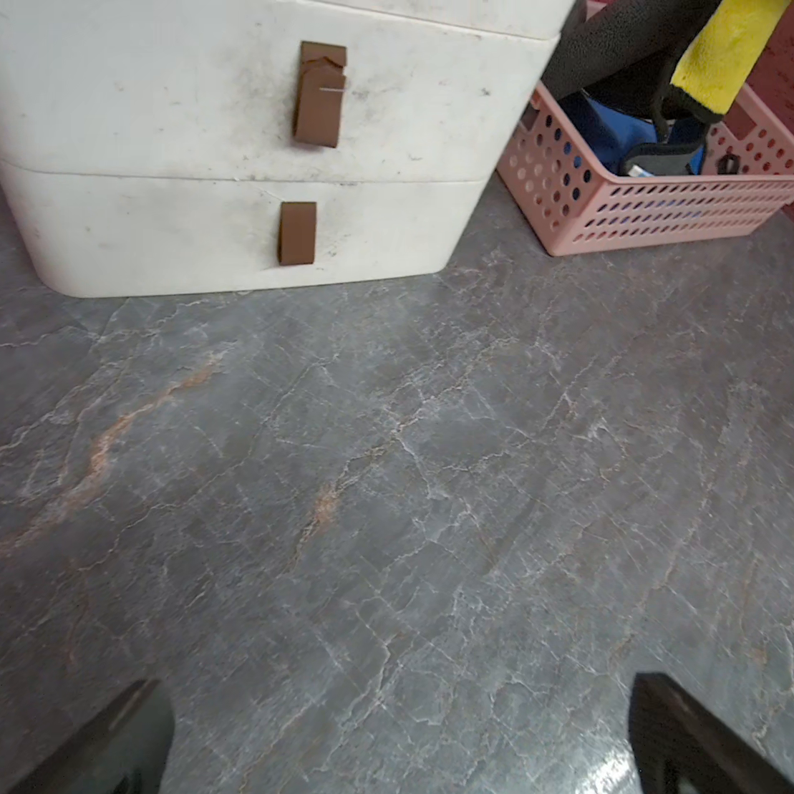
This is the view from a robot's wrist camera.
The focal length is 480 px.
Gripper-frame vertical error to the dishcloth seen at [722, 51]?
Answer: The dishcloth seen at [722, 51] is 155 mm up.
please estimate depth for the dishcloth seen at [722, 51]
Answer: Estimated at 336 mm.
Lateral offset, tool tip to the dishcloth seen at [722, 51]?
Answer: Roughly 225 mm right.
